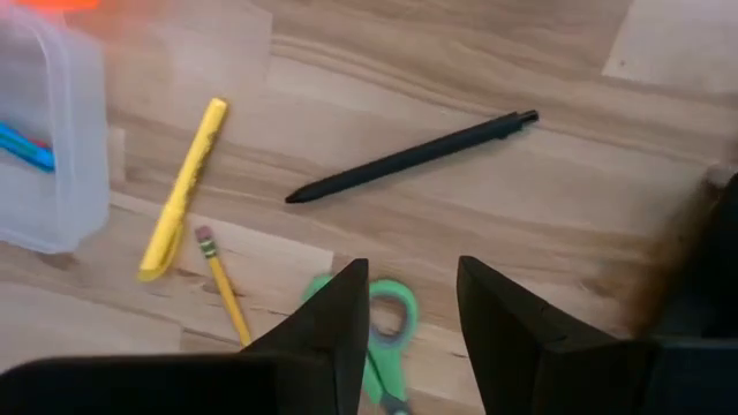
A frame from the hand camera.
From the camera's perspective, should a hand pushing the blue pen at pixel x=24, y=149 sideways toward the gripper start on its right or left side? left
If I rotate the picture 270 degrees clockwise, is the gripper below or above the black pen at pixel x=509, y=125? below
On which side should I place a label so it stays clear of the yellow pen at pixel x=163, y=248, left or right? right
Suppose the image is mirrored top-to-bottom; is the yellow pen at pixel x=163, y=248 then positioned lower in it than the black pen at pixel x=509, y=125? no
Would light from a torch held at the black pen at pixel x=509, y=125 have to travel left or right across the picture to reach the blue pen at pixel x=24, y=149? left
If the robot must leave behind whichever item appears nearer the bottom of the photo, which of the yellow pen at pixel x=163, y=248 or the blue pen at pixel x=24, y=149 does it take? the blue pen
